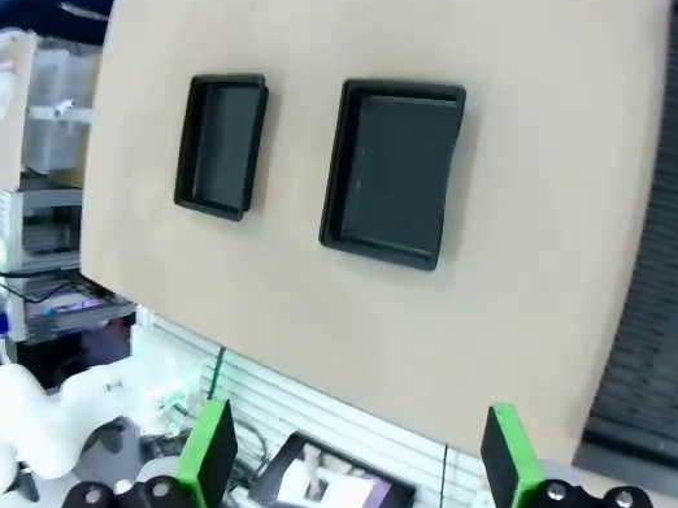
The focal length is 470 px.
Can you tell how far point (173,274) is from the camera? Tell me briefly. Answer: Roughly 27.9 in.
How far away from the viewer does point (392,70) sit? Tell me briefly. Answer: Roughly 19.3 in from the viewpoint.
Please tell me whether point (401,411) or point (499,224) is farther from the camera. Answer in a sentence. Answer: The farther one is point (401,411).
Need depth of point (647,434) from the camera. Answer in a sentence. Answer: I'd say 13.8 in.
Please estimate how far point (173,274) lies from point (392,70). Tell me briefly. Answer: Approximately 17.9 in.
Compute the depth of point (287,5) in camera coordinates. Answer in a sentence. Answer: Point (287,5) sits about 21.9 in away.
Please determine how far apart point (359,324) and point (499,224) are. Tell me briefly. Answer: 7.9 in or so.
Calculate the distance from point (647,434) to point (287,5). Answer in a sentence. Answer: They're about 25.6 in apart.
